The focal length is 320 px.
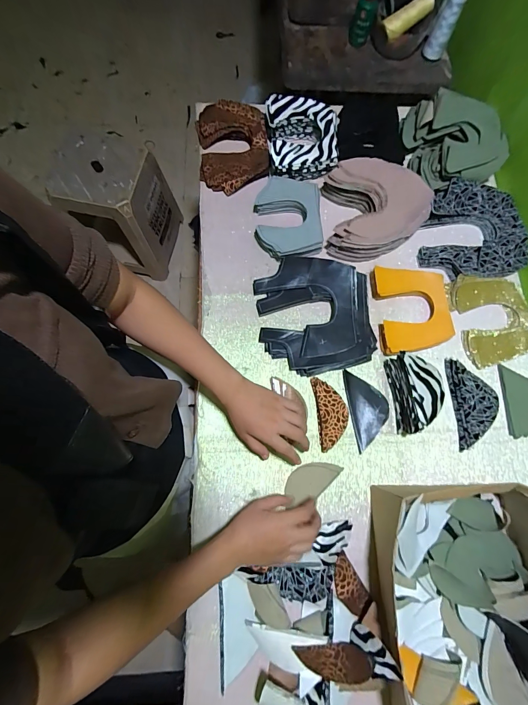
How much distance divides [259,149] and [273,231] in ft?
0.604

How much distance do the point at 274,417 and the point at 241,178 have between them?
46.2 centimetres

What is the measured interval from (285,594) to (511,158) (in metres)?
0.898

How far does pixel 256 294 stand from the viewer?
22.77 inches

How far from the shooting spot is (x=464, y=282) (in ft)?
1.889

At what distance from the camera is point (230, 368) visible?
454 millimetres

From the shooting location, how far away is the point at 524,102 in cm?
60.7

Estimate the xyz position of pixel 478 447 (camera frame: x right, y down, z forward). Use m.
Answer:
(0.353, 0.156, 0.529)

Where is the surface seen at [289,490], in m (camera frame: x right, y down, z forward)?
(0.039, 0.216, 0.504)

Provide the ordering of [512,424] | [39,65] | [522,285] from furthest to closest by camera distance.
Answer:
[39,65]
[522,285]
[512,424]

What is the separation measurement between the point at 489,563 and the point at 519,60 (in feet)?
2.919

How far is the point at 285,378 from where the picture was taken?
551mm

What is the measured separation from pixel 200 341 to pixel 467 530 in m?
0.473

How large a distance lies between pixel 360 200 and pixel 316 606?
676mm

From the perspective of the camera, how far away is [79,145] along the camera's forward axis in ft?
3.398

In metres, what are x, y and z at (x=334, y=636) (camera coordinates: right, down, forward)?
(0.096, 0.385, 0.438)

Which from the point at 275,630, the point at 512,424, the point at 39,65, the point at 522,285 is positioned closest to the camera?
the point at 275,630

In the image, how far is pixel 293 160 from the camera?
59.9cm

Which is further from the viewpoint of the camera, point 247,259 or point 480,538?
point 247,259

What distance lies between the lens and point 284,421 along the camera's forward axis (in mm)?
462

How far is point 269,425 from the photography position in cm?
45.3

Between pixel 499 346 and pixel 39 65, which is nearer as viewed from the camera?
pixel 499 346
